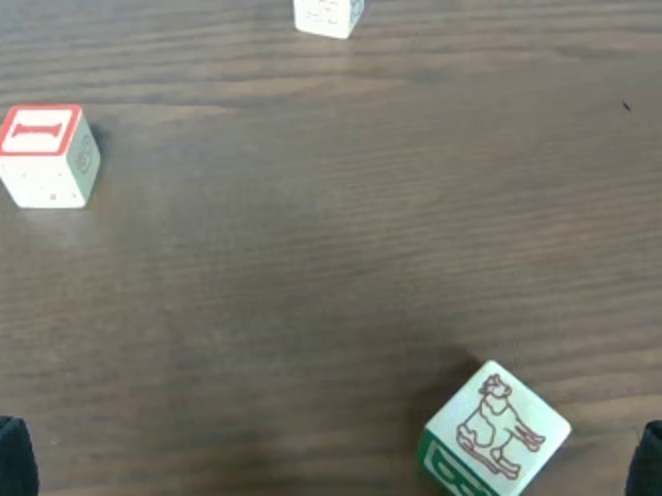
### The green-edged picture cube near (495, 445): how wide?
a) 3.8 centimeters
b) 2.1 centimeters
a) 3.8 centimeters

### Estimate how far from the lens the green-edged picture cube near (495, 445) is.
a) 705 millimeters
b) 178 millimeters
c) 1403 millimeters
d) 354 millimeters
b) 178 millimeters

